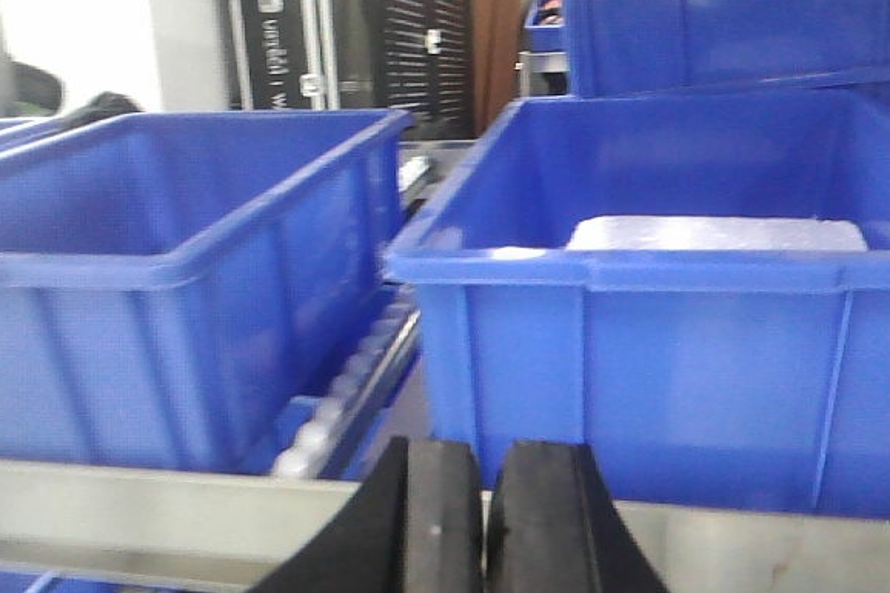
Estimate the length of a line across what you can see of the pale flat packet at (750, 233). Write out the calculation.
True size ≈ 27.0 cm
Endpoints: (573, 232), (861, 234)
Size in pixels = √((861 − 573)² + (234 − 232)²) = 288 px
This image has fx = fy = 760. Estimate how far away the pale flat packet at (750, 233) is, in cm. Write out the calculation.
Depth = focal length × true size ÷ size in pixels = 760 × 27.0 ÷ 288 = 71.2 cm
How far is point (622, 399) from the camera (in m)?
0.458
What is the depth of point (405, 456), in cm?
11.3
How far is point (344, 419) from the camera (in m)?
0.605
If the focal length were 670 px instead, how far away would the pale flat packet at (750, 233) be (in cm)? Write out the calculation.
Depth = focal length × true size ÷ size in pixels = 670 × 27.0 ÷ 288 = 62.8 cm
